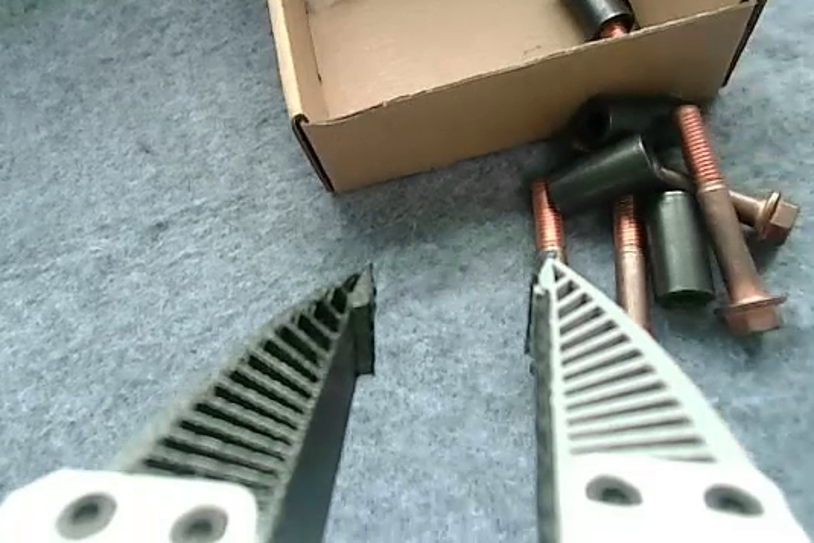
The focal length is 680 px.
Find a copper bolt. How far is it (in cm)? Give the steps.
Location: (750, 314)
Edges: (683, 150), (764, 330)
Size in pixels = √((764 - 683)² + (330 - 150)²) = 197 px
Real size ≈ 5.9 cm
Depth = focal length · real size / size in pixels = 680 · 5.9 / 197 = 20.4 cm
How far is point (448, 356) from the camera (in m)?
0.220
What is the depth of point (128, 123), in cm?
28.5
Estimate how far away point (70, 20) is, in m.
0.321
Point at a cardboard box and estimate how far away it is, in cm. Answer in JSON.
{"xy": [432, 49], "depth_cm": 27.7}
